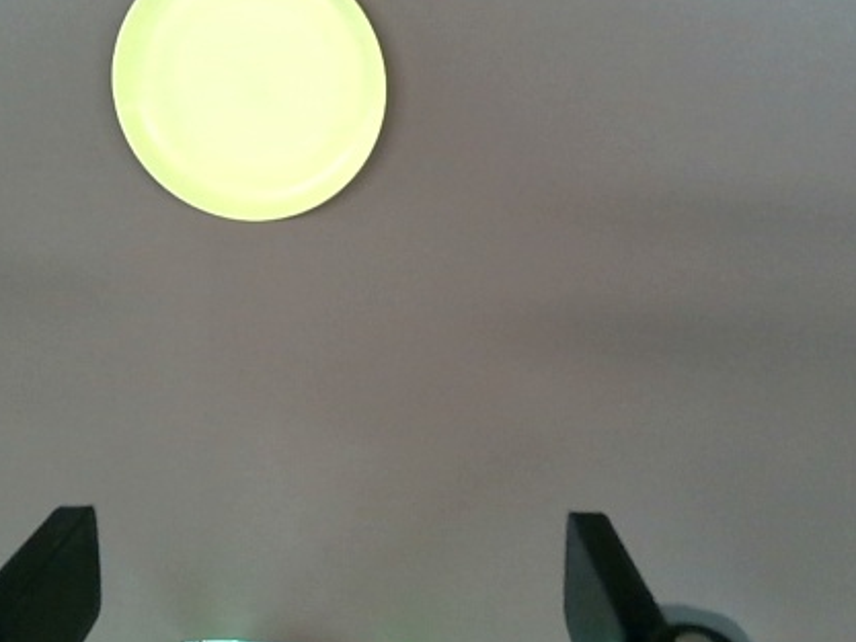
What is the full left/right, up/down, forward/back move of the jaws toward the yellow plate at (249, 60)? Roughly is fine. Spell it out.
Eight centimetres to the left, fourteen centimetres up, forty centimetres forward.
